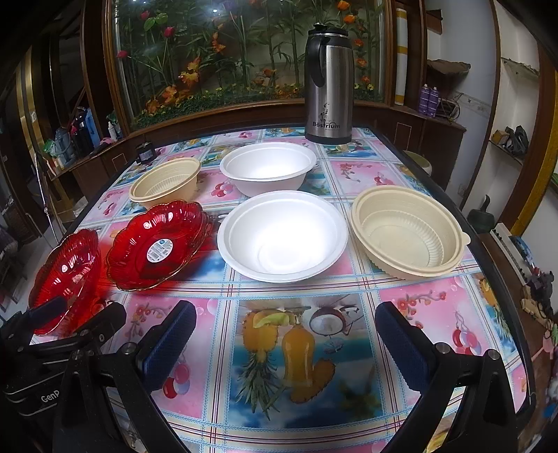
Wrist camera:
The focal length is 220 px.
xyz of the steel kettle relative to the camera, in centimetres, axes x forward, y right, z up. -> [34.8, 9.6, 39.5]
